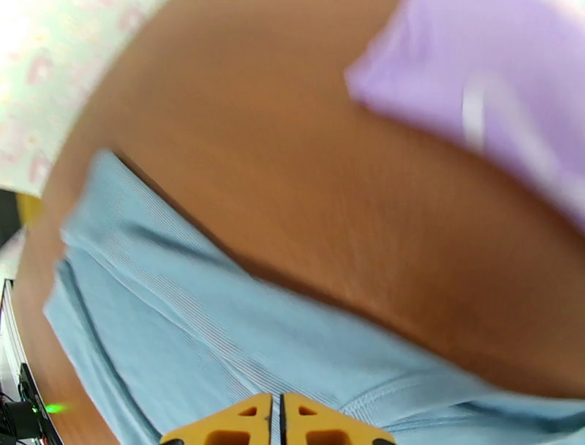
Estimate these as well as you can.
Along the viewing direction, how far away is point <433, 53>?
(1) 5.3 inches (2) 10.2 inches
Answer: 1
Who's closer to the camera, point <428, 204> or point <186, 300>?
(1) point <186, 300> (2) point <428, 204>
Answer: 2
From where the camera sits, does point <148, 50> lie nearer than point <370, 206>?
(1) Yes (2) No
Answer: 2
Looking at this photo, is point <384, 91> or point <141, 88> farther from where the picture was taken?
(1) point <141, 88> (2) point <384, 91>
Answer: 1
